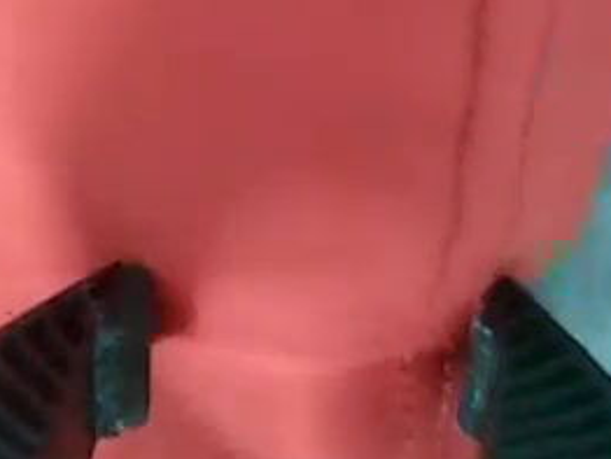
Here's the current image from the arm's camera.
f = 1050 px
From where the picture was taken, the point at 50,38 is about 0.099m away.
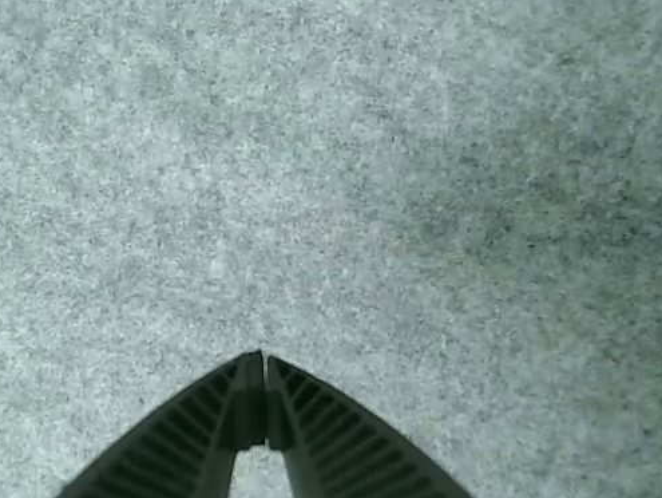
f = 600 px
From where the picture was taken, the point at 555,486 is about 0.222m away.
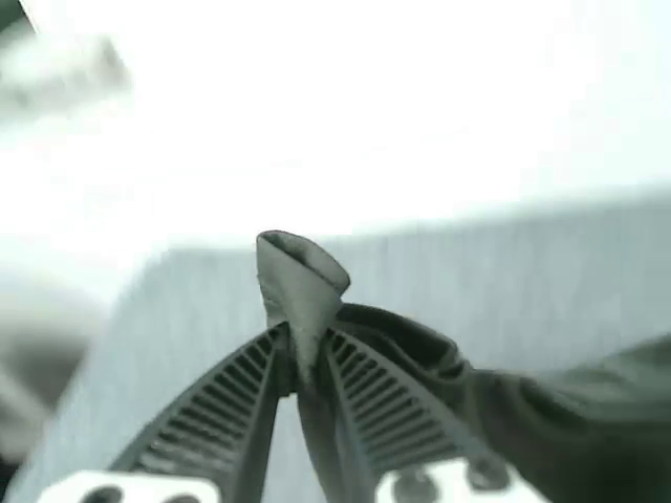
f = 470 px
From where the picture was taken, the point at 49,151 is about 0.574m away.
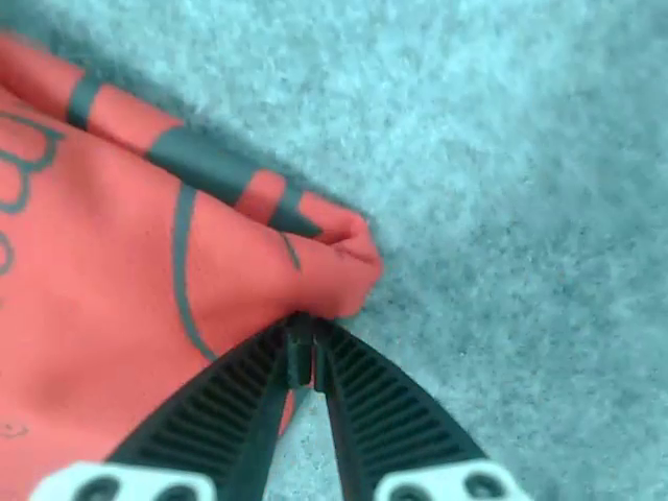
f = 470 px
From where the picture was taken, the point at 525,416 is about 0.141m away.
